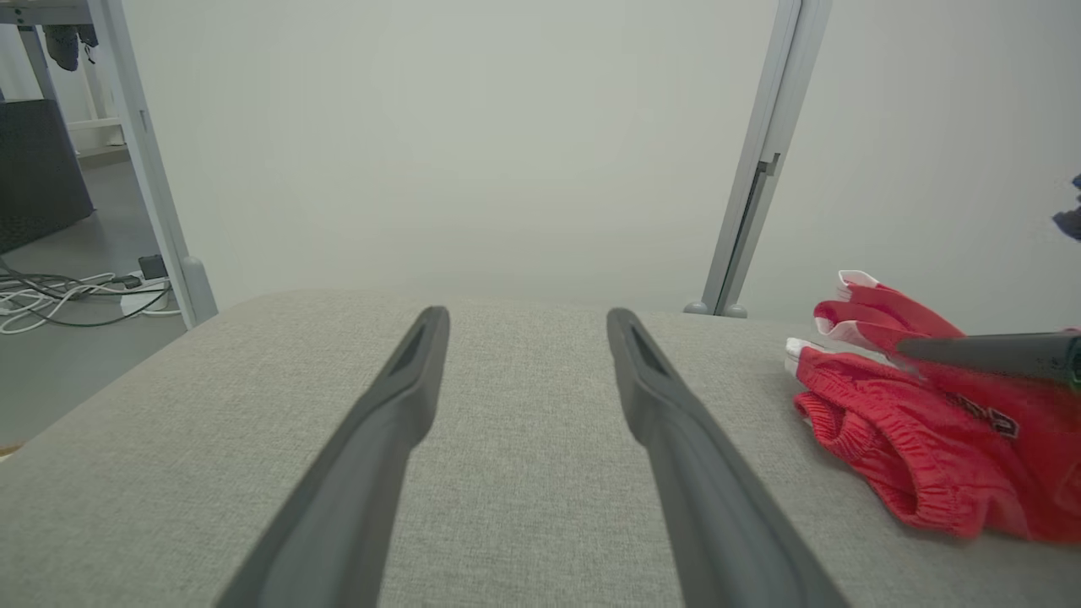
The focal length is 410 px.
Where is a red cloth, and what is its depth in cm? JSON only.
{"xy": [943, 469], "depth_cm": 20.4}
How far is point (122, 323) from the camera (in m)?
1.022
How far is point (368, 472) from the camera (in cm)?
6.2
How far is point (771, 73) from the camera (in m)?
0.581
